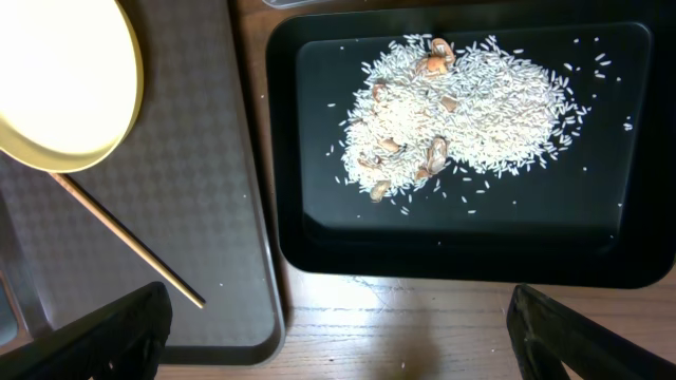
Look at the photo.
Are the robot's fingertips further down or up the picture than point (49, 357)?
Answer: Up.
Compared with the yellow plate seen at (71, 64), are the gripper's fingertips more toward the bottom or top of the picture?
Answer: Bottom.
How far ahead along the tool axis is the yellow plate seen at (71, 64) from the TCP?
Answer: ~24.4 centimeters.
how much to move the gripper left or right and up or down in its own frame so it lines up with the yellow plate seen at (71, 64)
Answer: 23.4 centimeters left / 4.6 centimeters up.
